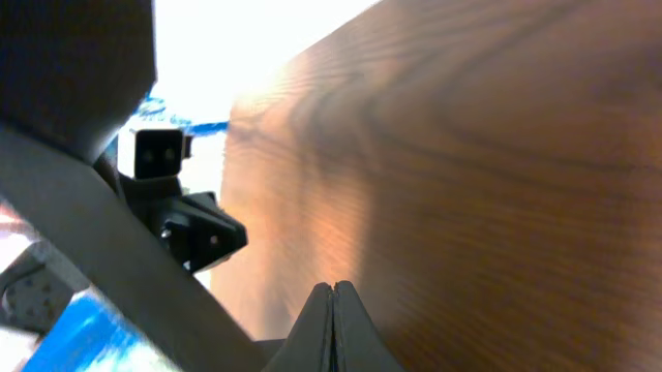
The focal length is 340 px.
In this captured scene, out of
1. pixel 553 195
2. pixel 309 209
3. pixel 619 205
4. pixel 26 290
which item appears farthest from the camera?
pixel 309 209

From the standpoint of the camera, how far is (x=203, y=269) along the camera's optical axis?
0.813 feet

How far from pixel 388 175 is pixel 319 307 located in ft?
0.637

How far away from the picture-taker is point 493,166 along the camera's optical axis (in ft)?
0.593

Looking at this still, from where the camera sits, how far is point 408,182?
242 millimetres

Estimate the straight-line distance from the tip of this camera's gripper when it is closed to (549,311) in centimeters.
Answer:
11.6

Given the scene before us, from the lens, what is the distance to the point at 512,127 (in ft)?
0.567

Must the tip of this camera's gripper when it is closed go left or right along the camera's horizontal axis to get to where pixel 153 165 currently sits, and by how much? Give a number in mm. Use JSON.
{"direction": "left", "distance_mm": 139}

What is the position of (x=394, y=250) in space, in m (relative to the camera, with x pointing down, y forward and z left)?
(0.049, 0.249, -0.049)

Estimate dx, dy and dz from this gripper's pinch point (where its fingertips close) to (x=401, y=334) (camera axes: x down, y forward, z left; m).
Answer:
(0.070, 0.139, -0.052)

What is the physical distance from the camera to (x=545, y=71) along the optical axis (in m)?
0.159

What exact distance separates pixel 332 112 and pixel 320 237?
0.441 feet

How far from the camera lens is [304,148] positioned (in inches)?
16.51

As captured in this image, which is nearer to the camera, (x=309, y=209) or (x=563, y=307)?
(x=563, y=307)

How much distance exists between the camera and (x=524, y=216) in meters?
0.163

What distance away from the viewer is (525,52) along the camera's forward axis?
169 millimetres

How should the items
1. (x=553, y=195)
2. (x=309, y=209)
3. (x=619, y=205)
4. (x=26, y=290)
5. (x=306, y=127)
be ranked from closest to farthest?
(x=619, y=205)
(x=553, y=195)
(x=26, y=290)
(x=309, y=209)
(x=306, y=127)

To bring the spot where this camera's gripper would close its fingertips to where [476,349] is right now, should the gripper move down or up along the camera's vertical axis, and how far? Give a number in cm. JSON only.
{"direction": "down", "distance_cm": 5.5}

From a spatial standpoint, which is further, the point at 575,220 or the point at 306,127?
the point at 306,127

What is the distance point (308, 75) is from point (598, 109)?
0.335m

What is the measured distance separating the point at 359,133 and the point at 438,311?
164mm

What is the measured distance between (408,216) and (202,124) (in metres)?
0.850

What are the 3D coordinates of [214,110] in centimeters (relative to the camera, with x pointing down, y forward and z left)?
(-20.4, 91.7, 31.0)

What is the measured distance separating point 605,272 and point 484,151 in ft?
0.262

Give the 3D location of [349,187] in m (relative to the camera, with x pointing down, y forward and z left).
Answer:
(0.003, 0.315, -0.020)

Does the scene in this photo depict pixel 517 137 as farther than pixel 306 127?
No

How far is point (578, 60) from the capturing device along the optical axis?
14.7 cm
